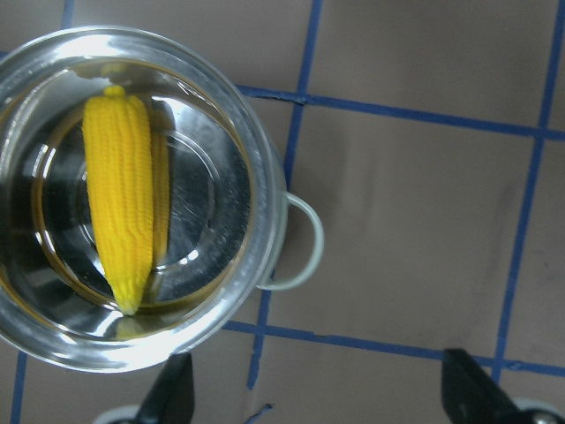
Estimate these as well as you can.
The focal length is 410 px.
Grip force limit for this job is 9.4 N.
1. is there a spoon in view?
No, no spoon visible.
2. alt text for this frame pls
A long yellow object lies in a shiny metal pan on a surface marked with blue lines.
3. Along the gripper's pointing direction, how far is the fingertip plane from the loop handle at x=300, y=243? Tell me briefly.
9.9 in or so.
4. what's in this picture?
A wrist or gripper camera view of a round metal pan holding a long yellow item, on a grey-brown surface with blue lines, with dark gripper tips at the bottom edge.
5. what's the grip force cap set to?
9.4 N
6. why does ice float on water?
Ice is less dense than liquid water because water expands as it freezes.
